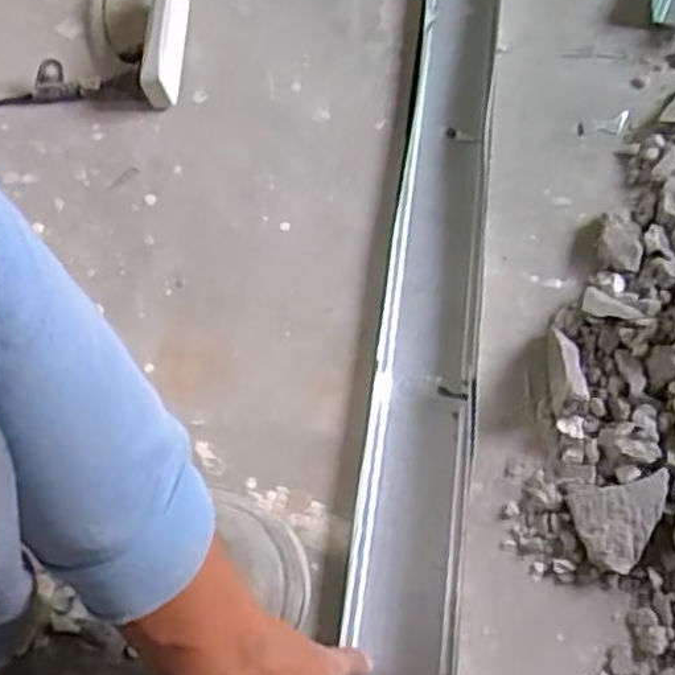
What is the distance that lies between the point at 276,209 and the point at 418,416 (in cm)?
21.9

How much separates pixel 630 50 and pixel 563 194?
0.655 feet

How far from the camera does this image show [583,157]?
721mm

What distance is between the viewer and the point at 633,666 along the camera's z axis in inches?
21.08

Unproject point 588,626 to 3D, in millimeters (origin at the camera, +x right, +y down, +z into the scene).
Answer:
(167, 192, 549)

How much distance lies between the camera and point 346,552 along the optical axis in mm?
570

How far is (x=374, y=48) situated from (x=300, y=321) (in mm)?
318

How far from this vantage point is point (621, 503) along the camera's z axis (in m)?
0.558

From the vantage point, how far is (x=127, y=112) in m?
0.745

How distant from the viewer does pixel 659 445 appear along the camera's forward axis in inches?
22.46

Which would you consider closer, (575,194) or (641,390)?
(641,390)

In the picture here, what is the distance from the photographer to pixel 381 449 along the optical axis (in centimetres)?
61.9

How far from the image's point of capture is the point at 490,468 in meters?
0.597

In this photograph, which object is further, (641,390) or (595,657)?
(641,390)

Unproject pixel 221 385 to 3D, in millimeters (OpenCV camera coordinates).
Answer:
(-89, 36, 621)

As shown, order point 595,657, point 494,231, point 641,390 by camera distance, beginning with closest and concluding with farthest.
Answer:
point 595,657 < point 641,390 < point 494,231

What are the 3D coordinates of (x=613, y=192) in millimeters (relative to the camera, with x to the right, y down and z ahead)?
(246, -130, 703)

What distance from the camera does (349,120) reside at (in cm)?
73.4

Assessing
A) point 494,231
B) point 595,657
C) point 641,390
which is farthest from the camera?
point 494,231

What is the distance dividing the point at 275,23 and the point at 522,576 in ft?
1.850

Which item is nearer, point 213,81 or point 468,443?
point 468,443

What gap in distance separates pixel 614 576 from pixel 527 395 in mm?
138

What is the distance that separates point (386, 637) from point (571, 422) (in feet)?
0.652
